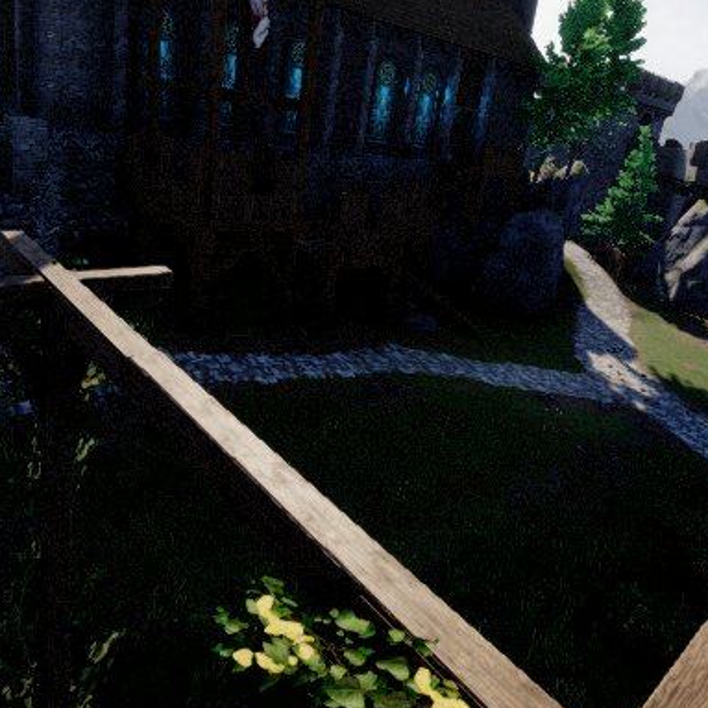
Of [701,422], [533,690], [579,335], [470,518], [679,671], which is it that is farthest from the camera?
[579,335]

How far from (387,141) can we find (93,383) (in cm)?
2418

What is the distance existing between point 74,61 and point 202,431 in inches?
766

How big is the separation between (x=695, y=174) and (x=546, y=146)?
64.8 ft

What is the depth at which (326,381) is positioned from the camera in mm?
17110

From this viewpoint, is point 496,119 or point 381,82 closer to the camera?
point 381,82

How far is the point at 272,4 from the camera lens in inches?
849

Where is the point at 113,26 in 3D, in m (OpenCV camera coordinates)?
(-7.79, -10.66, 18.37)

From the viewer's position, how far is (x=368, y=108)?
26.1 meters

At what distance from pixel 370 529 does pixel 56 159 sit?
1465 centimetres

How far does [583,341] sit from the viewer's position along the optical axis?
1230 inches

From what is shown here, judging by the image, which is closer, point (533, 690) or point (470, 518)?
point (533, 690)

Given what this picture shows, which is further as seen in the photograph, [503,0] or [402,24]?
[503,0]

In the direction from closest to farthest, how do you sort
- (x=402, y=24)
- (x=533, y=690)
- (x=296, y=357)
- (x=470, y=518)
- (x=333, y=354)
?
(x=533, y=690) < (x=470, y=518) < (x=296, y=357) < (x=333, y=354) < (x=402, y=24)

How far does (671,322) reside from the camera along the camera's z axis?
121ft

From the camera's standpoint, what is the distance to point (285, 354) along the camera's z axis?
17.9 meters

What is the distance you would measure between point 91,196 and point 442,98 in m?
18.4

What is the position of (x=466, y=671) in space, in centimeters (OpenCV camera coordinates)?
(45, 122, 247)

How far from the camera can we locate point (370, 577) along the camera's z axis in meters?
2.86

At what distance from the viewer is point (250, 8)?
676 inches

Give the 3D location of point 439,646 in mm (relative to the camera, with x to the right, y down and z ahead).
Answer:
(353, 1166, 2563)

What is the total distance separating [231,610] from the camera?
40.0 feet

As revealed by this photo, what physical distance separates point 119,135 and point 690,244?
39.1m
